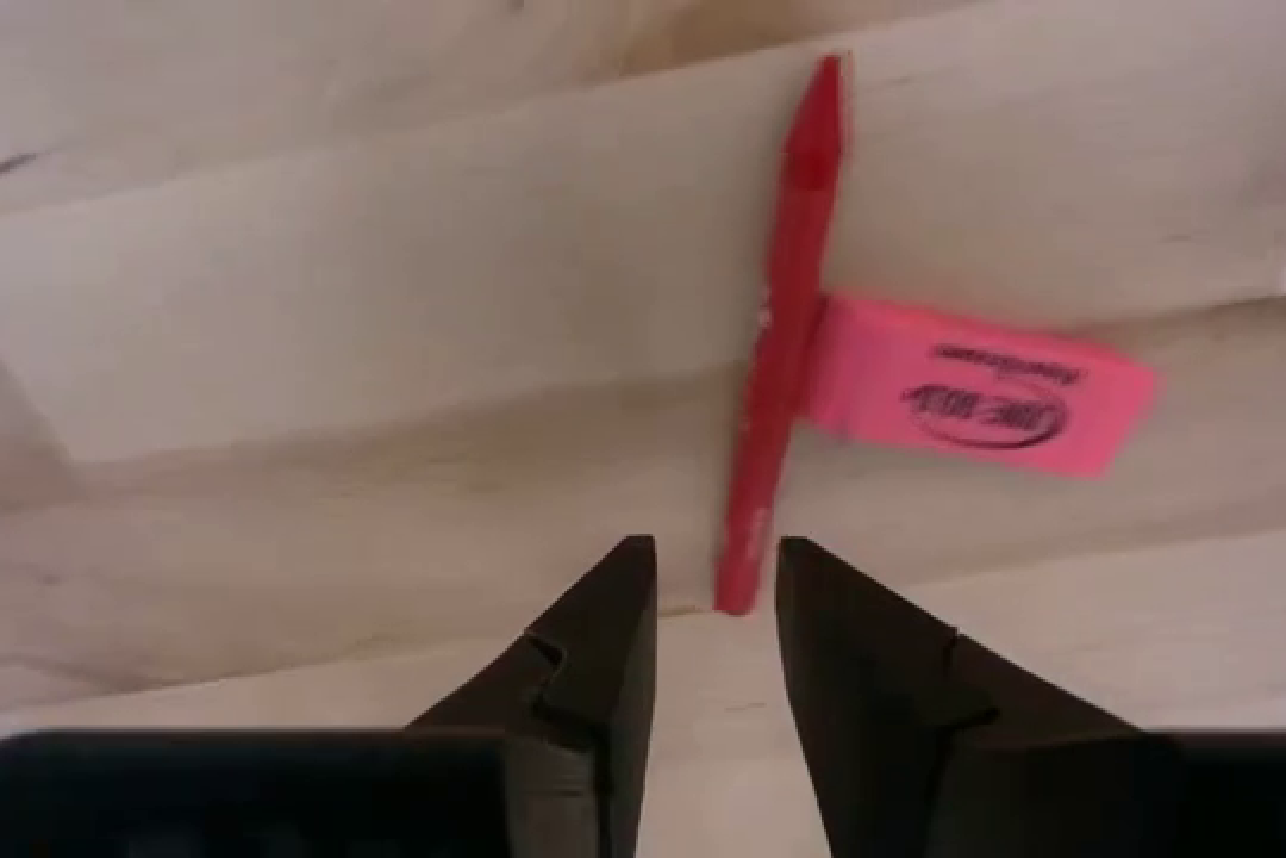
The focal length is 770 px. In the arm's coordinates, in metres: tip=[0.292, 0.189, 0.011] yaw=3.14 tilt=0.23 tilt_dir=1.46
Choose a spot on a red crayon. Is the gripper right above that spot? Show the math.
Red crayon: pixel (775, 358)
Spot straight below the gripper: (719, 486)
Gap right in the picture ≈ 0.006 m
Gap up in the picture ≈ 0.024 m
Picture right, in the arm's axes = (cos(yaw), sin(yaw)) = (cos(3.14), sin(3.14)) = (-1.000, 0.002)
Picture up, in the arm's axes = (-sin(yaw), cos(yaw)) = (-0.002, -1.000)
Move = gap right * picture right + gap up * picture up = 0.006 * (-1.000, 0.002) + 0.024 * (-0.002, -1.000) = (-0.006, -0.024) m
Goal = tip + move = (0.292, 0.189) + (-0.006, -0.024) = (0.286, 0.165) m
Length of the move = sqrt((-0.006)^2 + (-0.024)^2) = 0.025 m
Lined up (within 0.02 m)? 0.025 >= 0.02, so no
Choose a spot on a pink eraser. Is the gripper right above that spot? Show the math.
Pink eraser: pixel (979, 396)
Spot straight below the gripper: (719, 486)
Gap right in the picture ≈ 0.037 m
Gap up in the picture ≈ 0.019 m
Picture right, in the arm's axes = (cos(yaw), sin(yaw)) = (cos(3.14), sin(3.14)) = (-1.000, 0.002)
Picture up, in the arm's axes = (-sin(yaw), cos(yaw)) = (-0.002, -1.000)
Move = gap right * picture right + gap up * picture up = 0.037 * (-1.000, 0.002) + 0.019 * (-0.002, -1.000) = (-0.037, -0.019) m
Goal = tip + move = (0.292, 0.189) + (-0.037, -0.019) = (0.255, 0.170) m
Length of the move = sqrt((-0.037)^2 + (-0.019)^2) = 0.042 m
Lined up (within 0.02 m)? 0.042 >= 0.02, so no
